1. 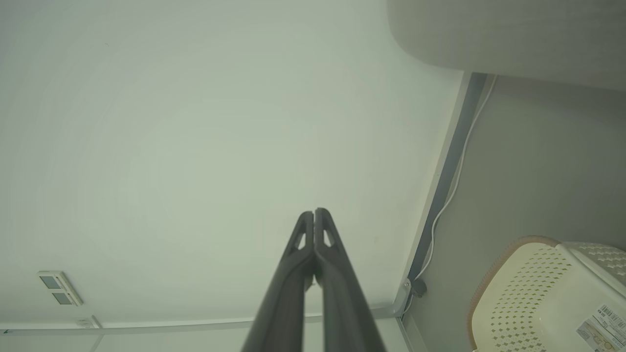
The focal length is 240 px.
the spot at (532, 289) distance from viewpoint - 42 cm.
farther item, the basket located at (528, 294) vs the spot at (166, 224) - The spot at (166, 224).
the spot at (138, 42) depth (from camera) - 51 cm.
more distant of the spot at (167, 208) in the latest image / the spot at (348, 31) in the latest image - The spot at (167, 208) in the latest image.
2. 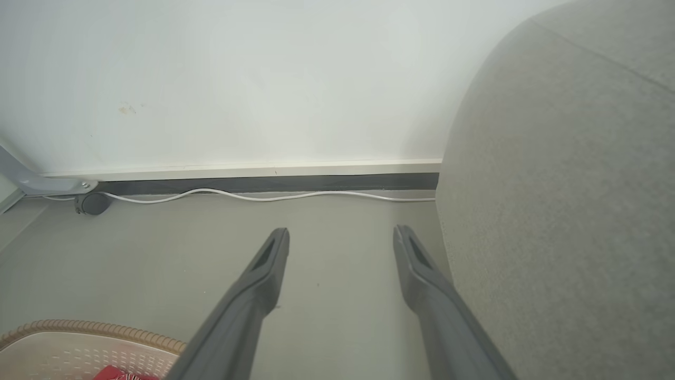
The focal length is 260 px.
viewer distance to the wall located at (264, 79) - 44 cm.
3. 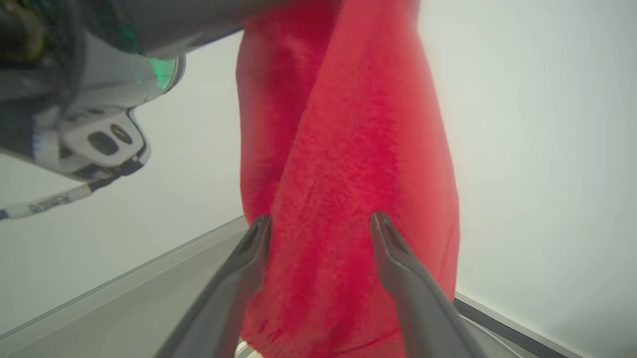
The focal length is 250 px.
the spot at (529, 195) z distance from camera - 47 cm.
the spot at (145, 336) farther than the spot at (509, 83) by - 18 cm.
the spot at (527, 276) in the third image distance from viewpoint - 53 cm.
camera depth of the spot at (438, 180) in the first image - 76 cm.
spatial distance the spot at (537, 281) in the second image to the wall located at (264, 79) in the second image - 46 cm.
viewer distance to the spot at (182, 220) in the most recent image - 75 cm.
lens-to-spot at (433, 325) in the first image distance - 85 cm.
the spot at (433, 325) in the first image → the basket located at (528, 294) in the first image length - 51 cm.
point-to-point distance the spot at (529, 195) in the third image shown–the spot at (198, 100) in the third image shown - 81 cm.
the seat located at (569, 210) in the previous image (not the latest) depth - 14 cm.
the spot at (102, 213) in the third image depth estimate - 59 cm.
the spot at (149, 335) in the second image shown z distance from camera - 25 cm.
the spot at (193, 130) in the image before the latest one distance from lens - 53 cm.
